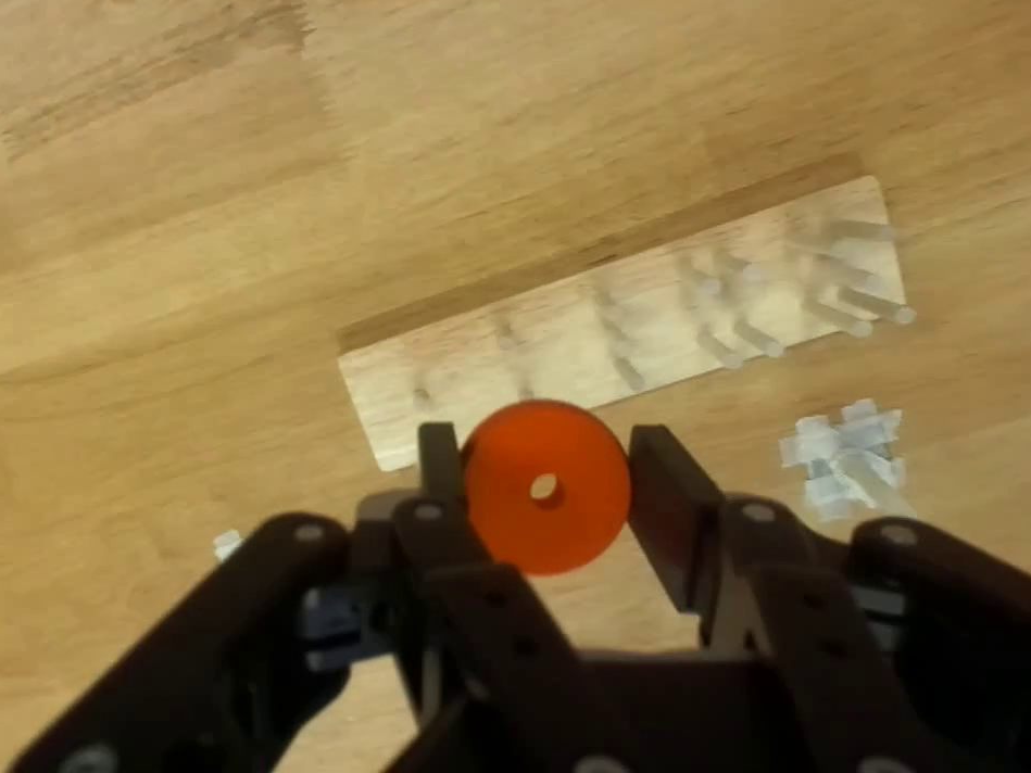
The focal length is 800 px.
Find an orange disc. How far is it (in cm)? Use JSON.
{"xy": [540, 529], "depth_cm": 16.3}
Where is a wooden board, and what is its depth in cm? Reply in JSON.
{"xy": [564, 354], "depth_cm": 31.9}
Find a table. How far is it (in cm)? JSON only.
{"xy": [79, 350], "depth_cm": 34.4}
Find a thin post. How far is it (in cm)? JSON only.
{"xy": [874, 486], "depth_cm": 33.4}
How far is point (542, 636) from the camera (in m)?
0.090
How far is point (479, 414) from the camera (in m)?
0.328
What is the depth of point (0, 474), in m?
0.362
